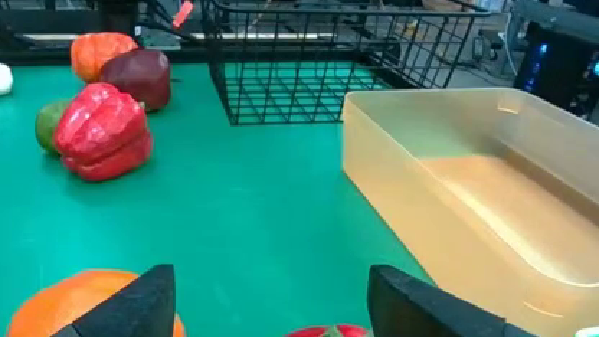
Width of the red lumpy pepper at 102,140 please.
Approx. 7.4cm.
Which sits further from the lens, the red lumpy pepper at 102,140 or the orange round fruit at 95,48?
The orange round fruit.
